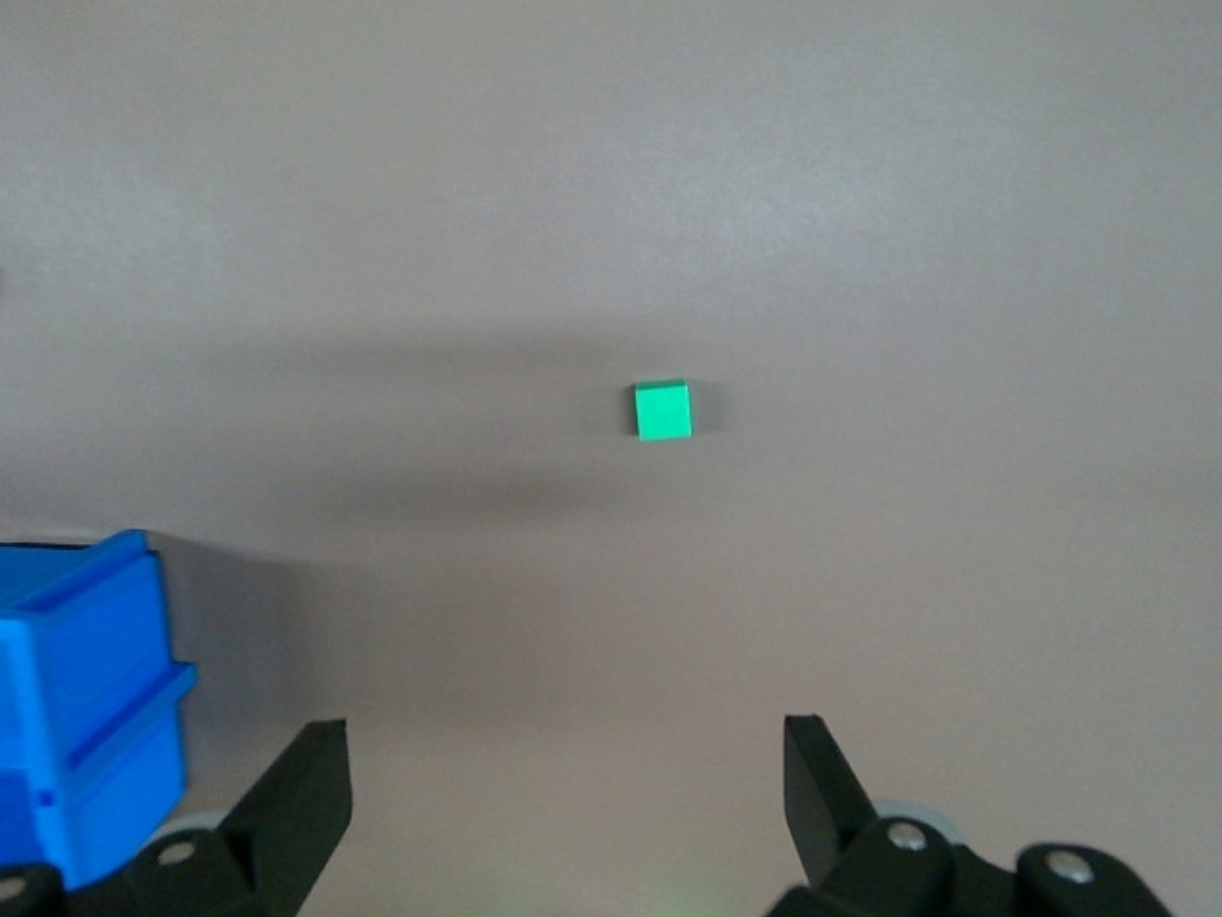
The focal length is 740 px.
Grasp planning: width of the small bright green matte cube at column 663, row 402, in mm? Roughly is fine. Tell me briefly. Just about 36 millimeters.
